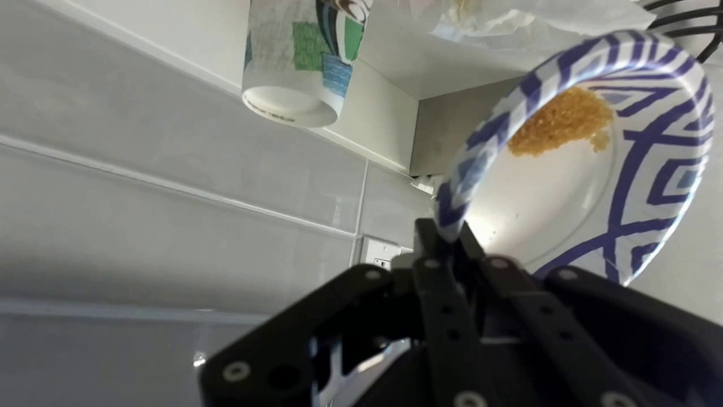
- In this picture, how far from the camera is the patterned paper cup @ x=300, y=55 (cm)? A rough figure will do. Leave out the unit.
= 23
